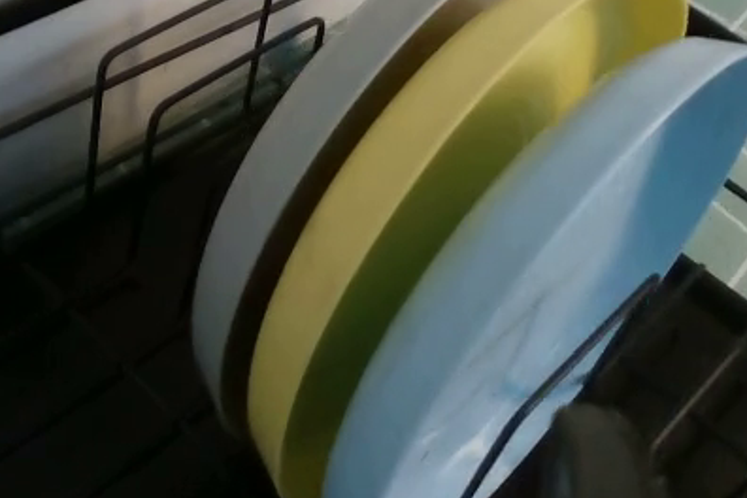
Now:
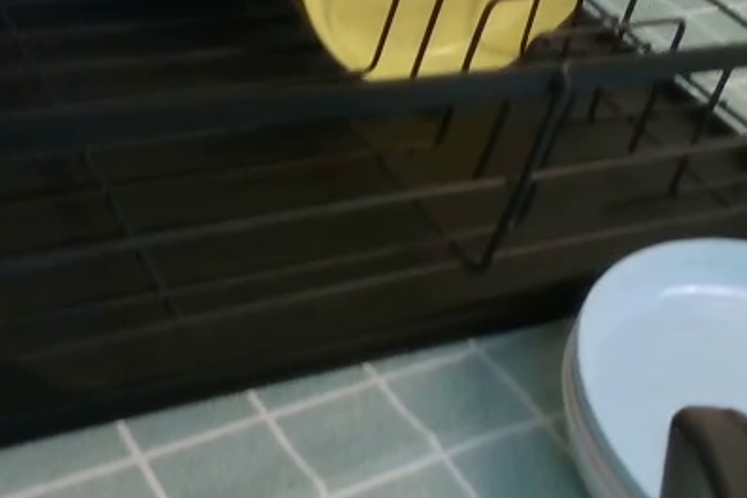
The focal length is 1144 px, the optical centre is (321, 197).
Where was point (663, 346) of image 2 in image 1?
out of view
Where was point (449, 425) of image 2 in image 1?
out of view
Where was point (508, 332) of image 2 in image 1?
out of view
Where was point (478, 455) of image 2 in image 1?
out of view
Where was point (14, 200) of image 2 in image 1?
out of view
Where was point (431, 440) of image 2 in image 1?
out of view
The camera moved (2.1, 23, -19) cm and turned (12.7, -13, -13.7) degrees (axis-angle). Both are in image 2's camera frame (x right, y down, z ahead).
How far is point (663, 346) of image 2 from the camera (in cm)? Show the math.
Match in image 1: out of view, so can't triangulate
Estimated depth ≈ 45.2 cm
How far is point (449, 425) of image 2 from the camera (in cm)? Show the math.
Match in image 1: out of view, so can't triangulate
Estimated depth ≈ 43.5 cm
